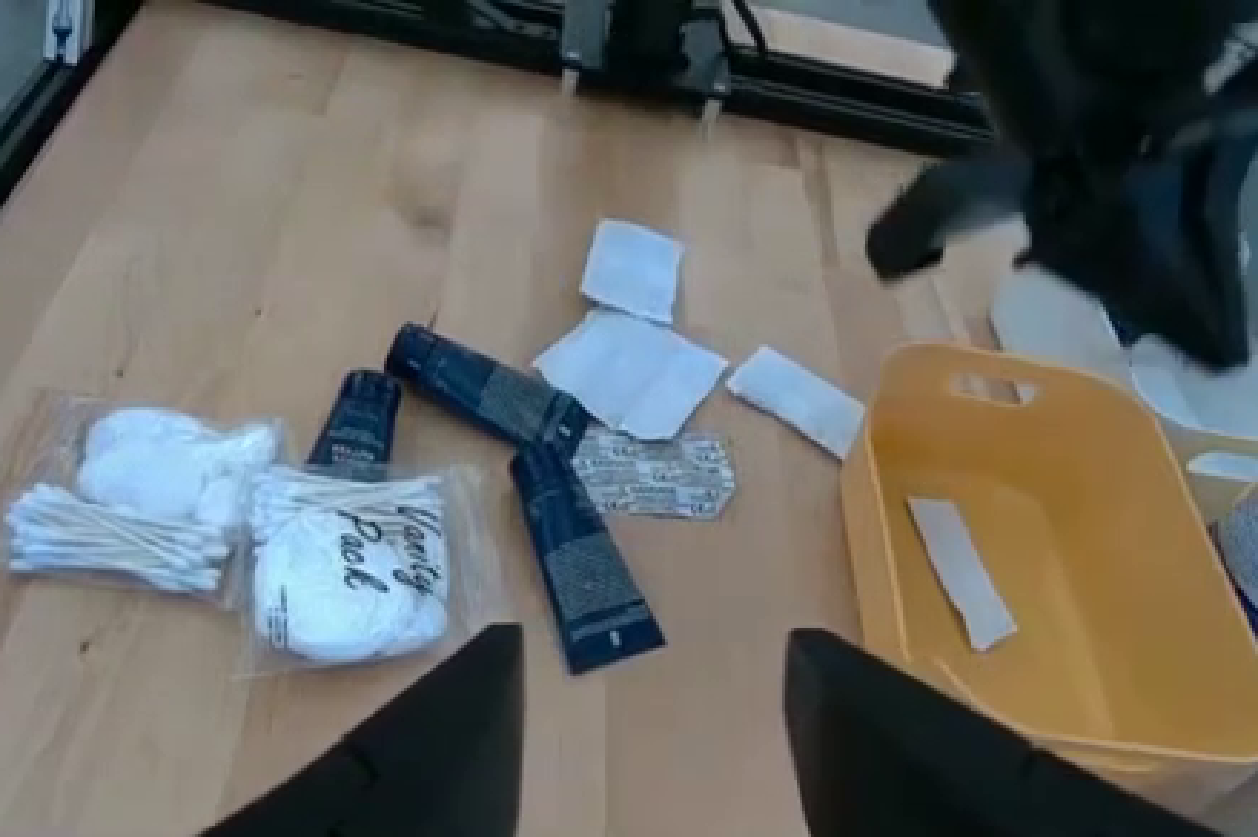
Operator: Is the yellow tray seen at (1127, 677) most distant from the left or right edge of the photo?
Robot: left
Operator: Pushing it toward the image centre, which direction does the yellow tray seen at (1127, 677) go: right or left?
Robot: left
